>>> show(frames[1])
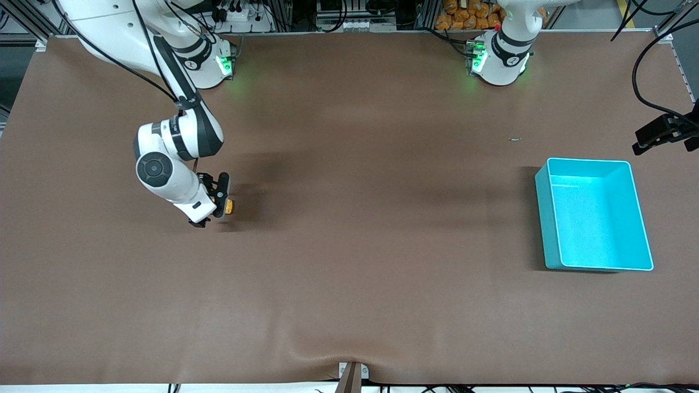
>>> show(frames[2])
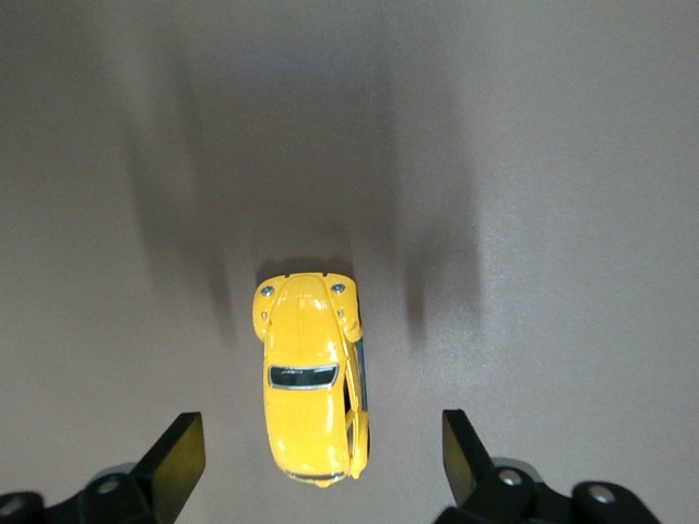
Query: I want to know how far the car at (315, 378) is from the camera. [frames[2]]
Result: 16.3 cm from the camera.
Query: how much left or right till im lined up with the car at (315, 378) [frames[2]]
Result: 0.3 cm to the left, more or less.
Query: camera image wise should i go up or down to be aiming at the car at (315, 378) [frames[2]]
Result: Looks like up.
